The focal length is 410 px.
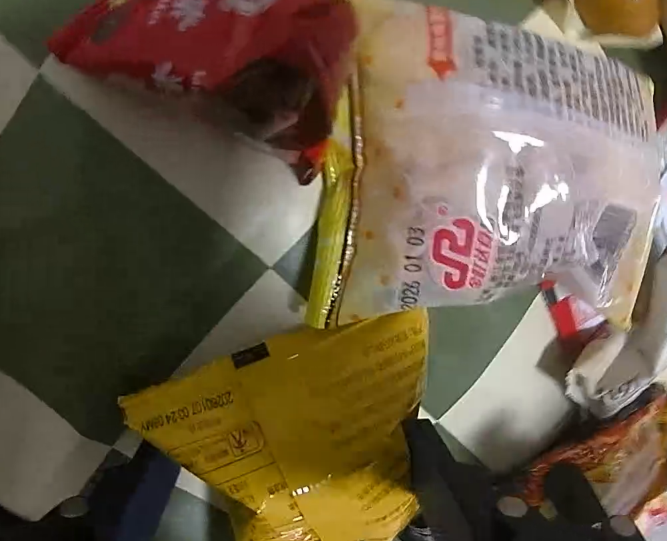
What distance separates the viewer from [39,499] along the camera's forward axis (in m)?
0.083

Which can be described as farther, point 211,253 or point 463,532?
point 211,253

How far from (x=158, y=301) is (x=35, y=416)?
4.8cm

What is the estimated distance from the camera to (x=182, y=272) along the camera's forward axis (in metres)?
0.086

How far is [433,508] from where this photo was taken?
0.275ft

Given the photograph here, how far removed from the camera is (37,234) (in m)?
0.072

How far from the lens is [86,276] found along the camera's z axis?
0.078m

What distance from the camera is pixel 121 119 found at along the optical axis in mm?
73

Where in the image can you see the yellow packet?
(294,452)

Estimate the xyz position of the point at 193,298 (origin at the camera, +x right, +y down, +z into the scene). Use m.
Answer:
(-0.032, 0.006, 0.089)

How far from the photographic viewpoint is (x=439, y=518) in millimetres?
80

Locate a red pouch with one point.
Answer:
(215, 38)

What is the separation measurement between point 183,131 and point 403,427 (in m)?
0.091

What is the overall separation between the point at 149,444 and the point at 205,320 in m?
0.034

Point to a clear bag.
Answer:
(495, 164)

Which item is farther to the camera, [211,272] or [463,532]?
[211,272]

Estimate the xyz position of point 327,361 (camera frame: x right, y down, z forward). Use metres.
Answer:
(-0.001, 0.021, 0.095)

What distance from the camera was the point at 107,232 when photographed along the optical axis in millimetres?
78

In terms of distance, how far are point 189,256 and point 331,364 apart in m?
0.041
